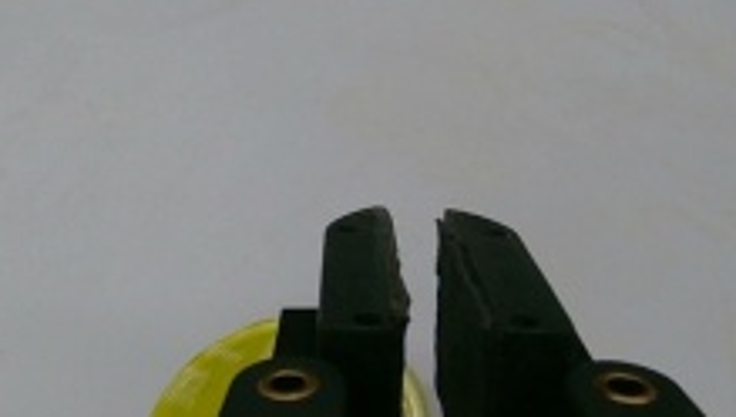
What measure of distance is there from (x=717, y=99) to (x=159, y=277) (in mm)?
196

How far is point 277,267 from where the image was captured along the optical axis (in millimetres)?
206

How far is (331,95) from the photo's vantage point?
26.3 centimetres

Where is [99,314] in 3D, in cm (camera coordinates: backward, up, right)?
(-19.6, -2.9, -7.3)

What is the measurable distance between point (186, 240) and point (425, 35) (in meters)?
0.13

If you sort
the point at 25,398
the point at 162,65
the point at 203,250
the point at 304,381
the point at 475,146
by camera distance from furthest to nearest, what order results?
the point at 162,65, the point at 475,146, the point at 203,250, the point at 25,398, the point at 304,381

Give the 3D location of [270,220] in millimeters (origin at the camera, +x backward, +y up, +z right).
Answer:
(-219, -4, -29)

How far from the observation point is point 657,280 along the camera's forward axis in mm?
201

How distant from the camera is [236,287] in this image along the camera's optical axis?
0.661 ft

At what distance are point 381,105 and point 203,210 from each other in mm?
75

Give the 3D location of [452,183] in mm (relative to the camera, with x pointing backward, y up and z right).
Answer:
(-230, 8, 26)

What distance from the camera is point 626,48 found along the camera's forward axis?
0.28 metres

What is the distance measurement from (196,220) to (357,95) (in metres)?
0.08

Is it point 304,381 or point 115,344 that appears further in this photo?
point 115,344

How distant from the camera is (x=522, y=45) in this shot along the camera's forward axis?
0.28 meters

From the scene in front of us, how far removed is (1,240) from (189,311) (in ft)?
0.22

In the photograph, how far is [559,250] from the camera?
0.21m

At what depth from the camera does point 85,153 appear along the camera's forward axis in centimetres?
24.3

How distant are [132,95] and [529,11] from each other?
0.16 m

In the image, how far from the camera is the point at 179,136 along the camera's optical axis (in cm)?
24.8

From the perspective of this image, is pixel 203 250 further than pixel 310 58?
No

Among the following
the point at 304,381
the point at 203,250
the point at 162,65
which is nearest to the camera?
the point at 304,381

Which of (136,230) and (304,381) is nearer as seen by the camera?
(304,381)
